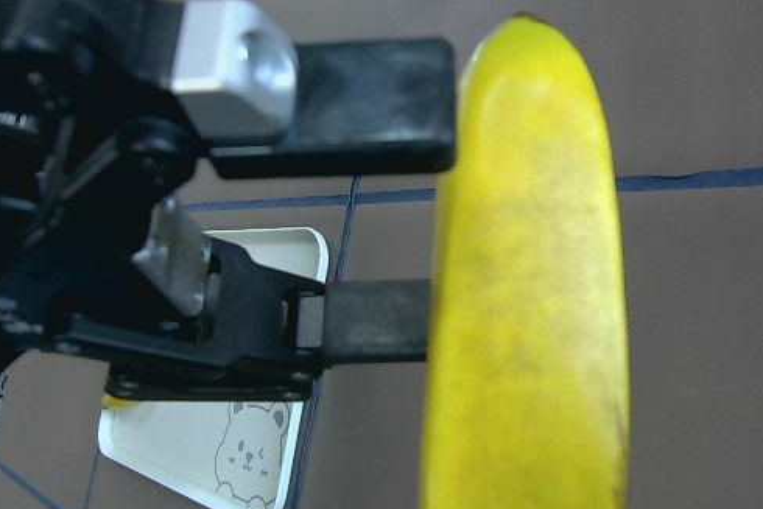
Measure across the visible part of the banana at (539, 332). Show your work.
Actual size ≈ 3.4 cm
Opposite edges: (432, 328), (626, 336)
Size in the image = √((626 − 432)² + (336 − 328)²) = 194 px
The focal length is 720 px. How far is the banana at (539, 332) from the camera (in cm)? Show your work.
Depth = focal length × actual size / size in the image = 720 × 3.4 / 194 = 12.6 cm
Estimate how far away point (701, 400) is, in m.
0.387
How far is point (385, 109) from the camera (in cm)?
12.7
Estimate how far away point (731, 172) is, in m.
0.403
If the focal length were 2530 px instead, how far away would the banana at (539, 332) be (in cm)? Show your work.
Depth = focal length × actual size / size in the image = 2530 × 3.4 / 194 = 44.3 cm
